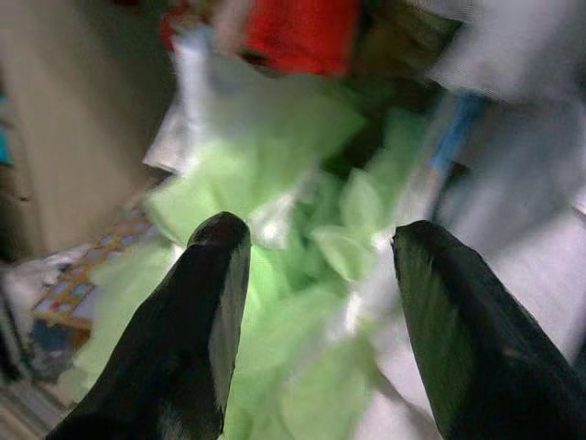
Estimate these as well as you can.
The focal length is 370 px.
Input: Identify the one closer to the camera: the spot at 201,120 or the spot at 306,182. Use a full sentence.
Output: Of the spot at 306,182 and the spot at 201,120, the one nearer the lens is the spot at 201,120.
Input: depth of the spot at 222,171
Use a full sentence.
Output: The estimated depth of the spot at 222,171 from the camera is 348 mm.
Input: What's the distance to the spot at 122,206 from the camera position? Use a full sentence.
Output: The depth of the spot at 122,206 is 806 mm.
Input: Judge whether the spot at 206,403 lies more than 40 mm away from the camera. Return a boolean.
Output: true
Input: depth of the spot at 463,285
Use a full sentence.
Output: The depth of the spot at 463,285 is 67 mm.
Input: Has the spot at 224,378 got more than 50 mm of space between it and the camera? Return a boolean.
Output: true
